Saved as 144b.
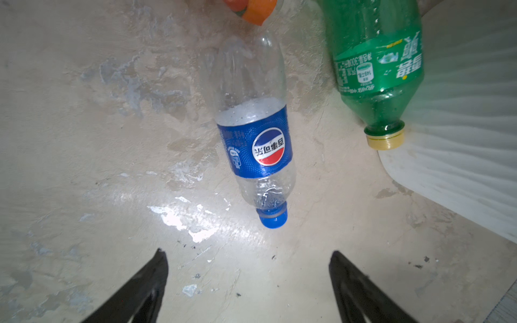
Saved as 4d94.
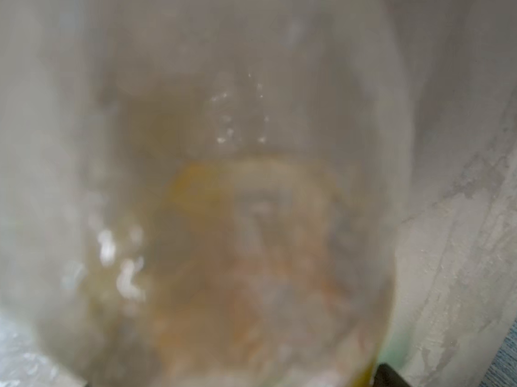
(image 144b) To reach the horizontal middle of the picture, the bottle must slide left.
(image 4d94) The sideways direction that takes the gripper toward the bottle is left.
